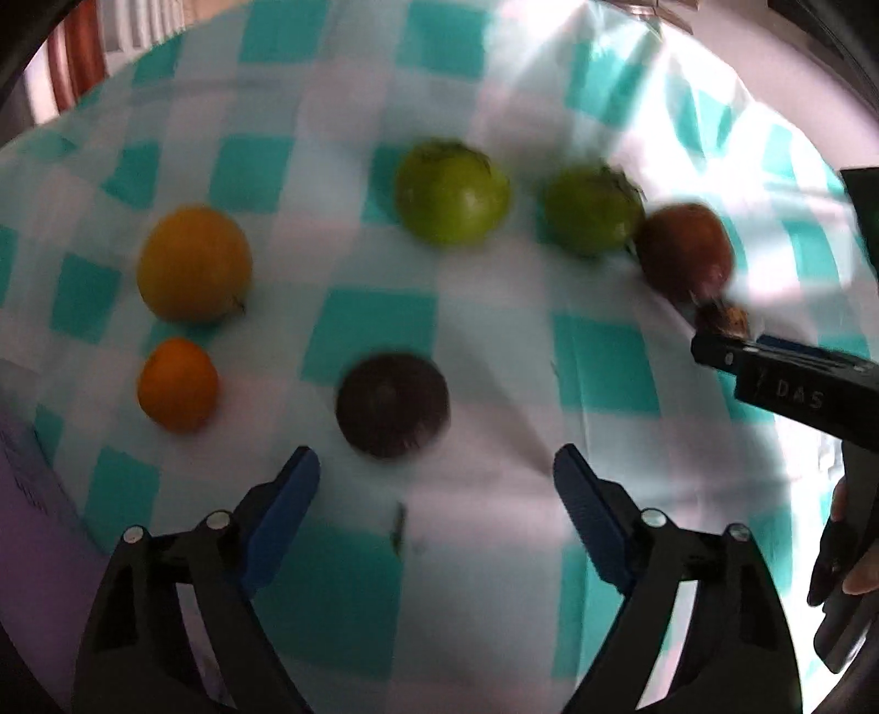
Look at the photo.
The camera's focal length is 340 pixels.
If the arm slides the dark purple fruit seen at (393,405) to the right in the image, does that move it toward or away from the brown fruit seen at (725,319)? toward
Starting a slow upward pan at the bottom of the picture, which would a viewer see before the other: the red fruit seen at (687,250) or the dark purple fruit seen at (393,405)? the dark purple fruit
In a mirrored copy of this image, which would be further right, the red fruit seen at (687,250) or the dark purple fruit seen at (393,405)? the dark purple fruit
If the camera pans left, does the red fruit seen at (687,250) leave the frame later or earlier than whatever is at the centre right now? earlier
